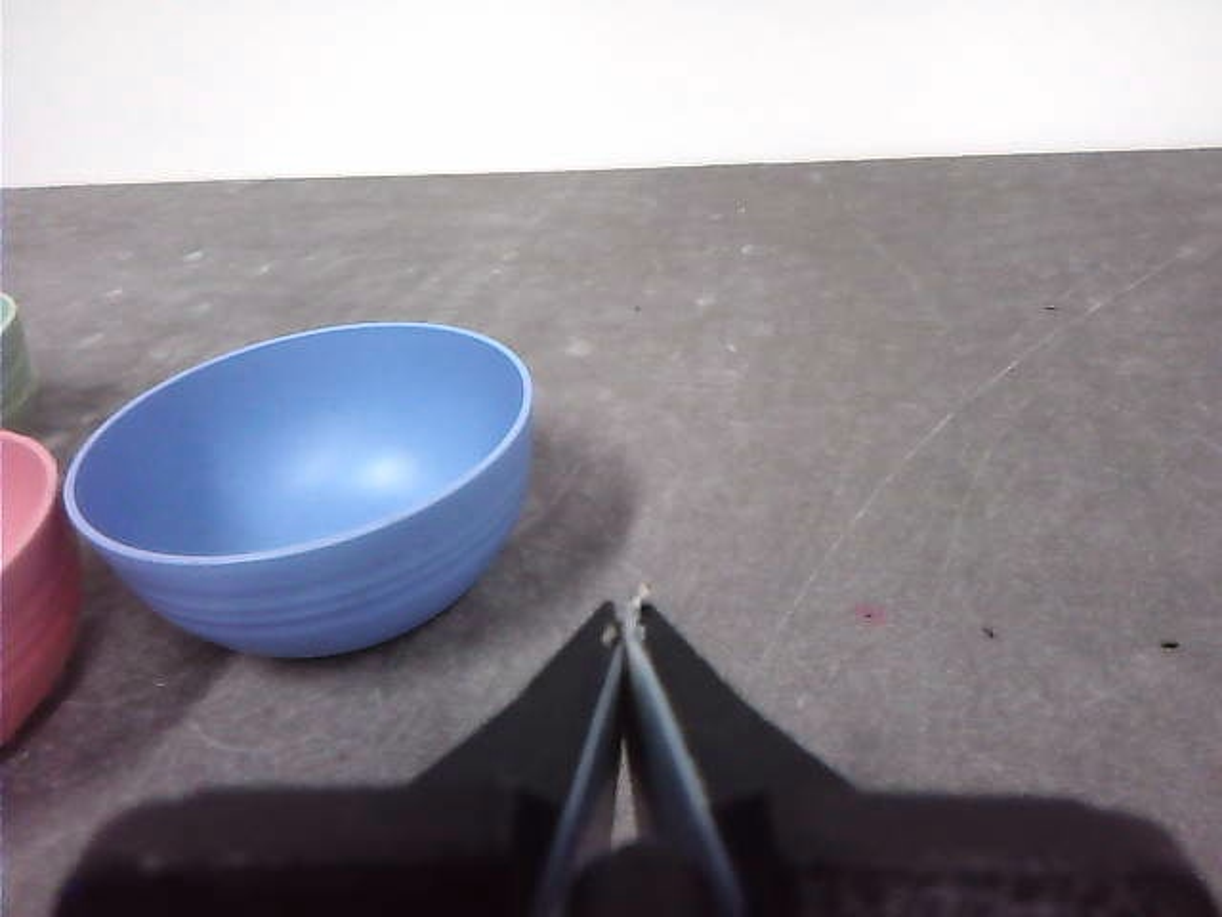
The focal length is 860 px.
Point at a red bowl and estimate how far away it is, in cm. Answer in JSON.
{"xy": [41, 577], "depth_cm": 24.7}
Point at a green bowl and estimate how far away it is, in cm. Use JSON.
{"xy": [14, 358], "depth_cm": 38.5}
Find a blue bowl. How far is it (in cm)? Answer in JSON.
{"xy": [302, 495], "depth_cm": 35.1}
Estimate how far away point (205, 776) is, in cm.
26.0
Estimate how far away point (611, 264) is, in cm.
57.0
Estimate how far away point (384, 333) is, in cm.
34.8
